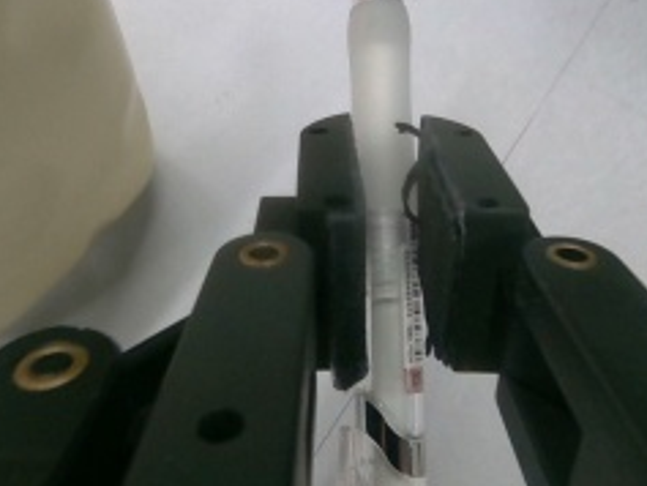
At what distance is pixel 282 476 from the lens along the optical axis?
48 millimetres

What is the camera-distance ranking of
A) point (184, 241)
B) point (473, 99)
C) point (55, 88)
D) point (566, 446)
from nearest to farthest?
point (566, 446), point (55, 88), point (184, 241), point (473, 99)

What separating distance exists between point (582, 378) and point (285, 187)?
0.132m

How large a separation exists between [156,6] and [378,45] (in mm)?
138

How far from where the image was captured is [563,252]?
0.077 meters

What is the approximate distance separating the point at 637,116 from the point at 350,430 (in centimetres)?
16.8

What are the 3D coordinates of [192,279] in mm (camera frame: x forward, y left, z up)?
(170, 37, -10)

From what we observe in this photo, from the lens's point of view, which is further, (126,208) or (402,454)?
(126,208)

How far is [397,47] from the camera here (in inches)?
3.83

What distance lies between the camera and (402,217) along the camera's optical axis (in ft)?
0.317

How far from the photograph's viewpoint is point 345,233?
0.266 ft

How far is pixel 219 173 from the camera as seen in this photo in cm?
18.3

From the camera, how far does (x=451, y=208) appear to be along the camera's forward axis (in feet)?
0.266

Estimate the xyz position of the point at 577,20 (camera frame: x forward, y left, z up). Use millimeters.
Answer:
(218, -96, 84)

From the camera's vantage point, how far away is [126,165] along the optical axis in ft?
0.506

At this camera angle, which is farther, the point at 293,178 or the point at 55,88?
the point at 293,178

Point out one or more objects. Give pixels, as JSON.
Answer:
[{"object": "clear-white pen", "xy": [380, 129]}]

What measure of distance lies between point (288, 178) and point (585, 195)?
9.6 cm
